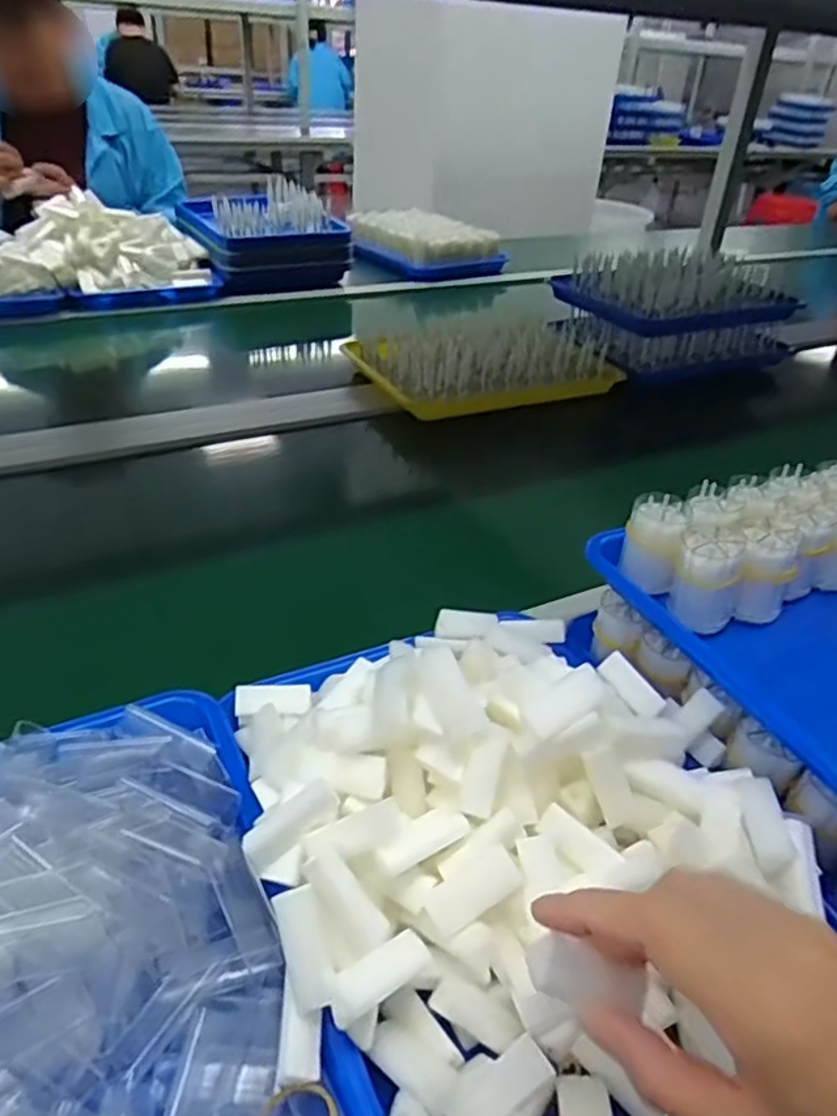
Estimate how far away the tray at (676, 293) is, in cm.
105.0
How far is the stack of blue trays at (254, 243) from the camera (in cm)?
133.8
